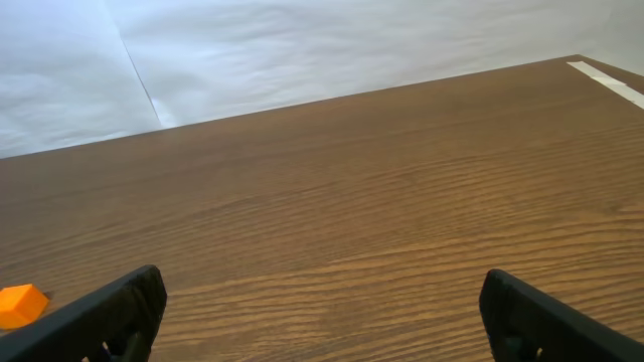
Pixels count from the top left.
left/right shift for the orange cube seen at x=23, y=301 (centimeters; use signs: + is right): -26.8
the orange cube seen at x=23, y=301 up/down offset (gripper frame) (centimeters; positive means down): 15.7
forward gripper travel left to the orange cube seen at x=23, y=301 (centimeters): 13.0
